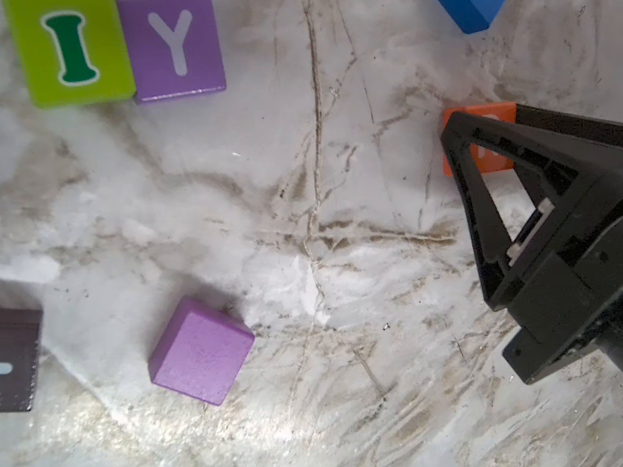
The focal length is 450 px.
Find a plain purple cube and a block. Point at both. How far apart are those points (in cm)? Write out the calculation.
Plain purple cube: pixel (201, 352), depth ≈ 17.0 cm
Block: pixel (66, 27), depth ≈ 12.8 cm
Gap across the image ≈ 9.9 cm
Depth gap = 17.0 − 12.8 = 4.2 cm
Total distance = √(gap across the image² + depth gap²) = √(9.9² + 4.2²) = 10.8 cm
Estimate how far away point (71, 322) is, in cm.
16.3
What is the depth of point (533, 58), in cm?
22.6
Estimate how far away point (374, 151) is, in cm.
20.0
